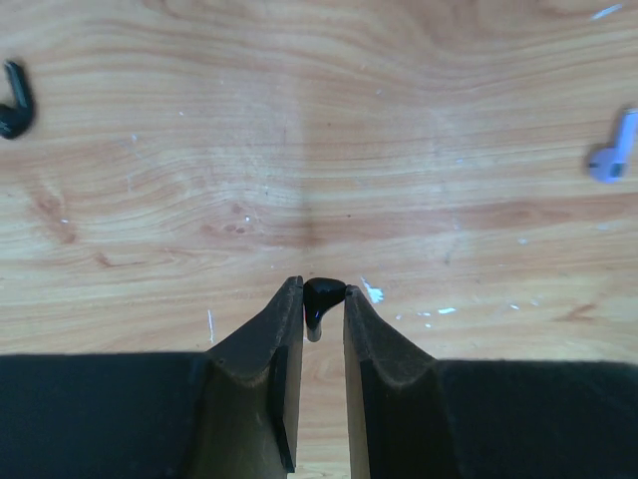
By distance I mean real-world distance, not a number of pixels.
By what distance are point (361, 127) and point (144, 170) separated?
10.4 centimetres

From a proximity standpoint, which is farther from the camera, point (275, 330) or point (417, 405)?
point (275, 330)

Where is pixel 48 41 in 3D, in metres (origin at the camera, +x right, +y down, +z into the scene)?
(-0.116, -0.085, 0.162)

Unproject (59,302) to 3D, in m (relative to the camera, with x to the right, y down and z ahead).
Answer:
(-0.148, 0.033, 0.214)

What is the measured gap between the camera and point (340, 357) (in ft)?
0.754

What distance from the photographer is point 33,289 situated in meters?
0.211

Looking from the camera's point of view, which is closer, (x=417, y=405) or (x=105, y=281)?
(x=417, y=405)

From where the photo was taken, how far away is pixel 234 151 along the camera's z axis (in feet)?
0.593

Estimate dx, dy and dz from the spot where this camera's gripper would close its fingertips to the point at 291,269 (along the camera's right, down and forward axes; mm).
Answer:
(-17, -4, 56)

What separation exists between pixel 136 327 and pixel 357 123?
0.166 metres

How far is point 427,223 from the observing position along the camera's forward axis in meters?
0.195

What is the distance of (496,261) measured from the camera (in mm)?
204

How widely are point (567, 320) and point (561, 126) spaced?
11.1cm

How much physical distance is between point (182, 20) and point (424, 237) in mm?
146

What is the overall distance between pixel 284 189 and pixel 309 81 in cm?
5.0

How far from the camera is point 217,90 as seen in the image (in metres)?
0.170

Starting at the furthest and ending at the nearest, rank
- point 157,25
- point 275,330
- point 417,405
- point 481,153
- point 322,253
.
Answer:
point 322,253 → point 481,153 → point 157,25 → point 275,330 → point 417,405

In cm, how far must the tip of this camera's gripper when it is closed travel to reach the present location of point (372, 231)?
5.9

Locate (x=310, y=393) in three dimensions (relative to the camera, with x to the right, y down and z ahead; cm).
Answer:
(-0.9, 9.3, 24.1)

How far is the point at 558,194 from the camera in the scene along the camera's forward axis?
18.9 cm

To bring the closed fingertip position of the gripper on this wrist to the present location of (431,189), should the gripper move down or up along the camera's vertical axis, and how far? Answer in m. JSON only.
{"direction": "up", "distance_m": 0.045}

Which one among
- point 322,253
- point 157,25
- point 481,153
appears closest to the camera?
point 157,25

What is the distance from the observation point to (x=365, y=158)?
7.17 inches

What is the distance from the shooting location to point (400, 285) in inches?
8.26

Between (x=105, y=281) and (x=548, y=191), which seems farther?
(x=105, y=281)

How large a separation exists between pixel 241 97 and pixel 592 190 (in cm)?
17.3

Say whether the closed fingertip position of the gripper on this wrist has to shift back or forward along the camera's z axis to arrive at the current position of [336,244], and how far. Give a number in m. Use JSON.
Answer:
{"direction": "forward", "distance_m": 0.051}
